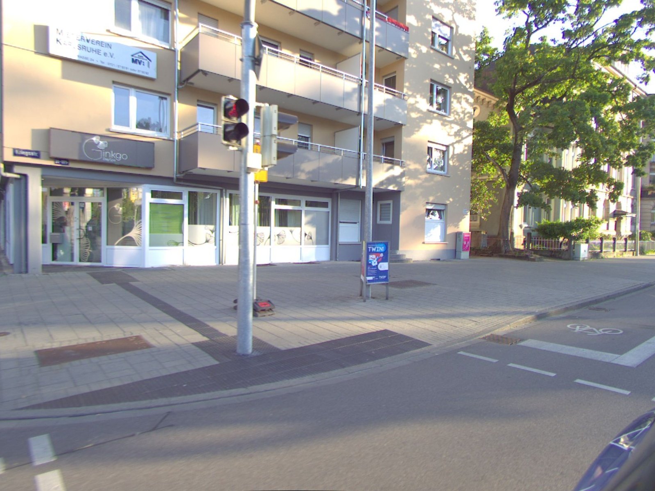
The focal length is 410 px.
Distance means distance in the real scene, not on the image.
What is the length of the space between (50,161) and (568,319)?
1273 centimetres

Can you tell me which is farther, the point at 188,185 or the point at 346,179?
the point at 346,179

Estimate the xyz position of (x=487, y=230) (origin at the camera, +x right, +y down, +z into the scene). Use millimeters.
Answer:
(9380, -879, 24708)

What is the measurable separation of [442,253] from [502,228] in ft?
18.0

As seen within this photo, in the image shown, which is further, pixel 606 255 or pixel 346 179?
pixel 606 255

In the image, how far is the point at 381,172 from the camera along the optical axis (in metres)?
16.8

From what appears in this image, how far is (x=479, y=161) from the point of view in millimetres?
25607

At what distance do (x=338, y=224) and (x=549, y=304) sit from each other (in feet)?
31.2

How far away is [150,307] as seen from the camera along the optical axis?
715 centimetres

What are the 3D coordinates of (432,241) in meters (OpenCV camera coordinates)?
(4.88, -0.17, 19.50)

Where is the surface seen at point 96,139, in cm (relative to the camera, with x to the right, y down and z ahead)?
(-654, -289, 1100)

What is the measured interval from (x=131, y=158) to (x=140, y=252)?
282 cm

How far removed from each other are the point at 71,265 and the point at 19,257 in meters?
1.80

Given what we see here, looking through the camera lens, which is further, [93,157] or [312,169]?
[312,169]

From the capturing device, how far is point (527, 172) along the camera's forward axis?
81.1ft

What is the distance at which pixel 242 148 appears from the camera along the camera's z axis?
5.00 meters

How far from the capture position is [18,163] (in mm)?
10108

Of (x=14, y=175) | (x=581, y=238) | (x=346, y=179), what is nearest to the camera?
(x=14, y=175)

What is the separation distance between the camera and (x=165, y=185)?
12755mm

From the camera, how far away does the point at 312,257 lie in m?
16.9

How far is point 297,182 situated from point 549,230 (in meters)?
18.2

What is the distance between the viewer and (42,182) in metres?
12.5

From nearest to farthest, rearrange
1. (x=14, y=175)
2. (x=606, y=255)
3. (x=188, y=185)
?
(x=14, y=175), (x=188, y=185), (x=606, y=255)
